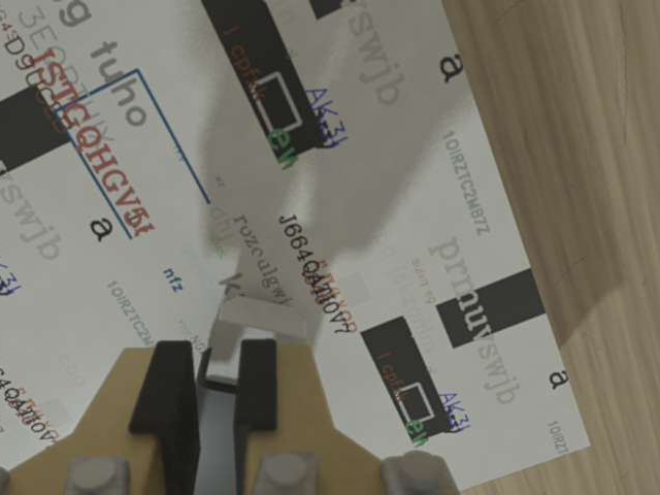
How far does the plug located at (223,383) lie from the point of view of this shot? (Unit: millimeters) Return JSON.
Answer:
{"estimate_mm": 108}
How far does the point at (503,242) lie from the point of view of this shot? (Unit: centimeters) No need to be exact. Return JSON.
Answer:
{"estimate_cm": 11}
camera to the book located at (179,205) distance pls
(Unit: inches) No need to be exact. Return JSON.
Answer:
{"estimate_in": 4}
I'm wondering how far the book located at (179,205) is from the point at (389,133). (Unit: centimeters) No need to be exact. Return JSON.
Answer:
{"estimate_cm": 4}
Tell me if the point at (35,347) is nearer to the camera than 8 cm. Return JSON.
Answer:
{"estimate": false}
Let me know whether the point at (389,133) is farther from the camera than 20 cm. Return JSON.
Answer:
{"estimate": false}
